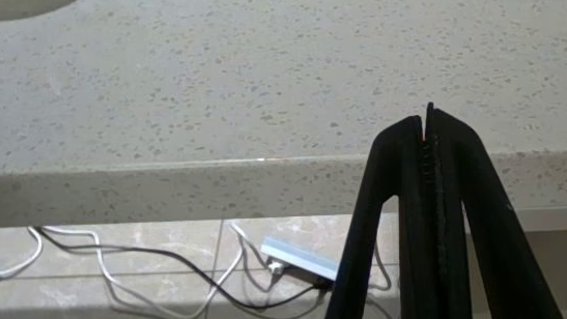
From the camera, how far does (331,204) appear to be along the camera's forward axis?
0.31 meters

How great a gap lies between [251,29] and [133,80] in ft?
0.25

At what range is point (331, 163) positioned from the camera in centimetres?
29.6

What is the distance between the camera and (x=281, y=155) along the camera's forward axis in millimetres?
313

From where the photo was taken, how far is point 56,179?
12.27 inches

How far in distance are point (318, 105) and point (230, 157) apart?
0.06m

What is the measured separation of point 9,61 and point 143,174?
0.15 metres

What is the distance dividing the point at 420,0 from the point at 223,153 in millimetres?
170

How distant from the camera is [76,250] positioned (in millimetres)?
1428

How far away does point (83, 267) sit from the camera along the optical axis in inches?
54.57

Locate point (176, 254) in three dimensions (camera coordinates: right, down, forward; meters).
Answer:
(-0.213, 0.193, 1.388)

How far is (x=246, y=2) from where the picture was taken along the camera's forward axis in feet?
1.39

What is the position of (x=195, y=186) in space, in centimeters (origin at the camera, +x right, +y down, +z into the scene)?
(-3.9, 1.2, 30.7)

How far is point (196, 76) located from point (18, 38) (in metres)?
0.13

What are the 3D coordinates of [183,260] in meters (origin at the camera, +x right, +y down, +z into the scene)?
(-0.197, 0.204, 1.374)

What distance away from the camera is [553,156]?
28.8 cm

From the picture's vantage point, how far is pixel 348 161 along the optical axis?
0.29 meters

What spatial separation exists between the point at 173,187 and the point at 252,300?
99.1 centimetres
